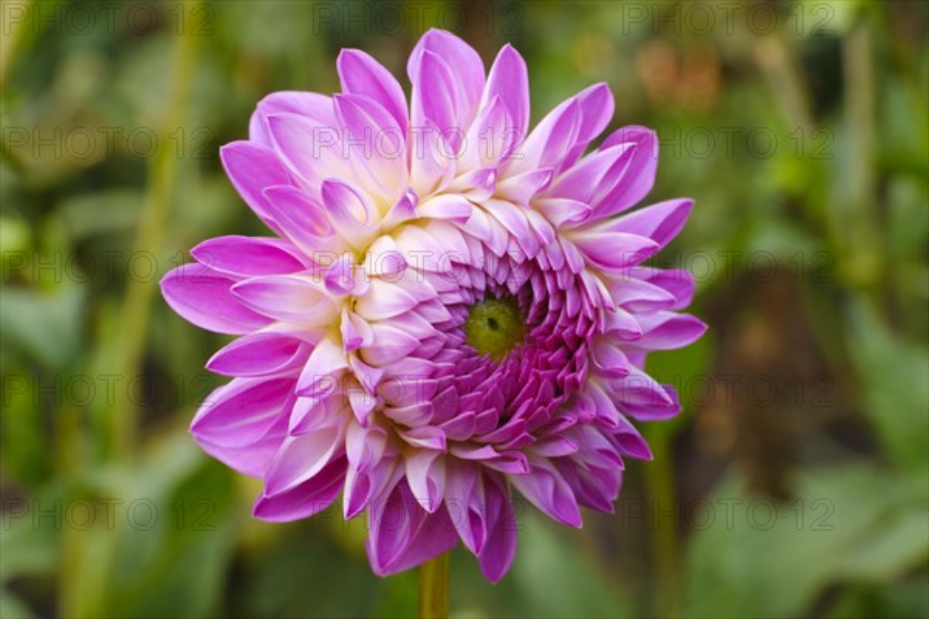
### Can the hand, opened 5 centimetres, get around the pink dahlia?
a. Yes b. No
b. No

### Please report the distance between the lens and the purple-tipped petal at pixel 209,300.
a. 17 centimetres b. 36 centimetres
b. 36 centimetres

